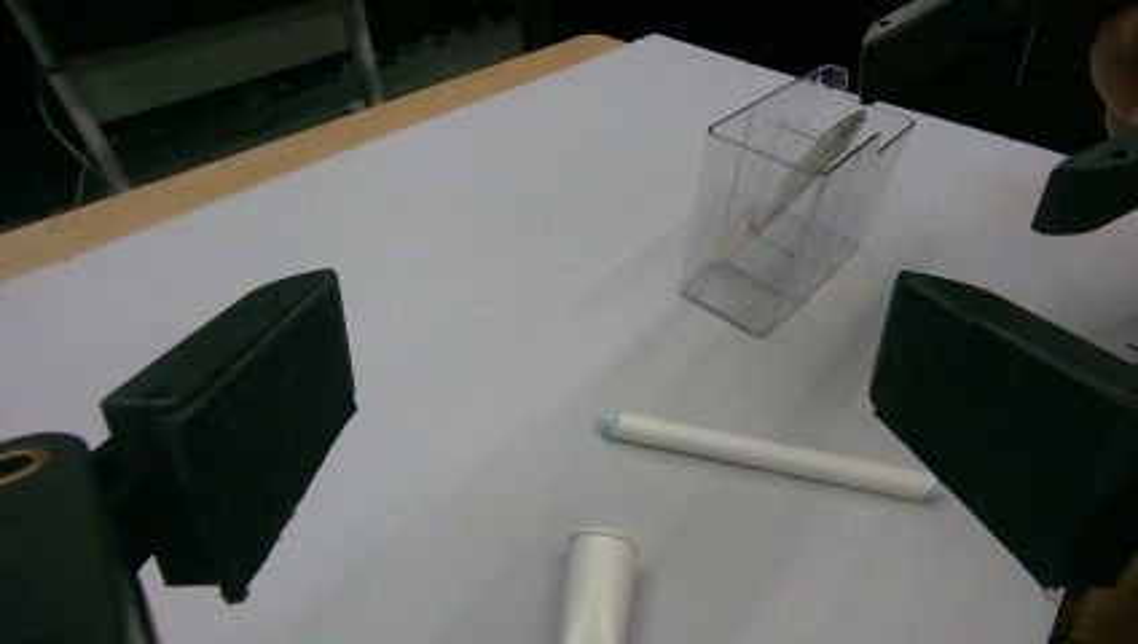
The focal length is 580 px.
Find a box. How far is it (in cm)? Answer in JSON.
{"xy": [793, 202], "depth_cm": 26.7}
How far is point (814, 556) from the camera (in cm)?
23.3
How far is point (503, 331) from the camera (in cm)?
32.4
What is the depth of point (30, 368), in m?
0.302
